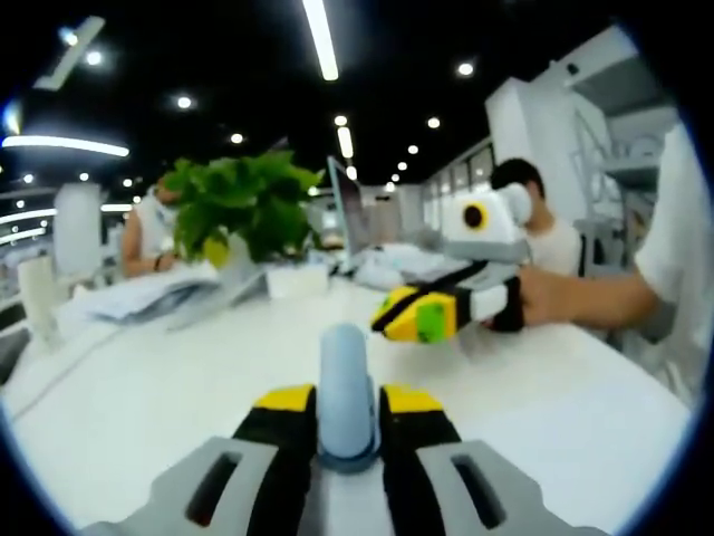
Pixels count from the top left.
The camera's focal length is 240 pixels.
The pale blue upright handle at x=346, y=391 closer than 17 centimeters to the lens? yes
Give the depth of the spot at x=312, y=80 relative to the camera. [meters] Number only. 2.249
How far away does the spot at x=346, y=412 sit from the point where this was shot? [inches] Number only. 3.1
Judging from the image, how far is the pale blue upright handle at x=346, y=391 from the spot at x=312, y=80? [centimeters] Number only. 338.7
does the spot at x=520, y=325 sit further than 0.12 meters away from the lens yes
